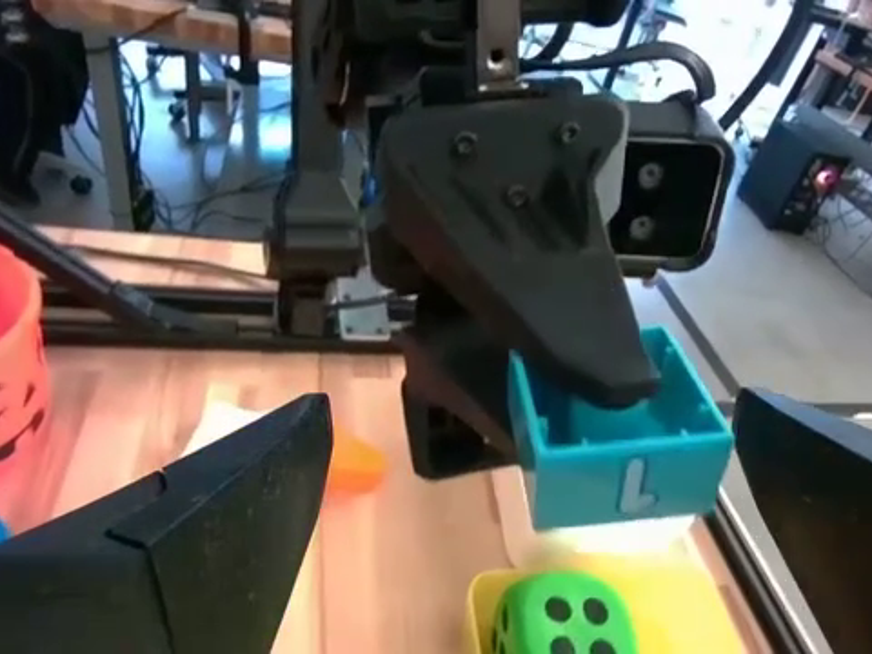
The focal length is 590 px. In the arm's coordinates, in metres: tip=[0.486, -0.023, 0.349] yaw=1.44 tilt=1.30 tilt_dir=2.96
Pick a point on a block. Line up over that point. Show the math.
Block: at (613, 445)
Where the gripper would land: (547, 424)
Offset right in the image ≈ 0.007 m
Offset up in the image ≈ -0.013 m
Image right, in the arm's axes = (cos(yaw), sin(yaw)) = (cos(1.44), sin(1.44)) = (0.130, 0.991)
Image up, in the arm's axes = (-sin(yaw), cos(yaw)) = (-0.991, 0.130)
Move = offset right × image right + offset up × image up = 0.007 × (0.130, 0.991) + (-0.013) × (-0.991, 0.130) = (0.014, 0.005) m
Goal = tip + move = (0.486, -0.023) + (0.014, 0.005) = (0.500, -0.018) m
Length of the move = √(0.014² + 0.005²) = 0.015 m
Lined up already (within 0.02 m)? 0.015 < 0.02, so yes
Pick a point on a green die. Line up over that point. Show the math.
Green die: at (560, 616)
Where the gripper would land: (547, 424)
Offset right in the image ≈ 0.086 m
Offset up in the image ≈ 0.110 m (as if seen from straight overhead; perspective puts the point's pixel below the landing spot)
Image right, in the arm's axes = (cos(yaw), sin(yaw)) = (cos(1.44), sin(1.44)) = (0.130, 0.991)
Image up, in the arm's axes = (-sin(yaw), cos(yaw)) = (-0.991, 0.130)
Move = offset right × image right + offset up × image up = 0.086 × (0.130, 0.991) + 0.110 × (-0.991, 0.130) = (-0.098, 0.100) m
Goal = tip + move = (0.486, -0.023) + (-0.098, 0.100) = (0.388, 0.077) m
Length of the move = √((-0.098)² + 0.100²) = 0.140 m
Lined up already (within 0.02 m)? 0.140 ≥ 0.02, so no
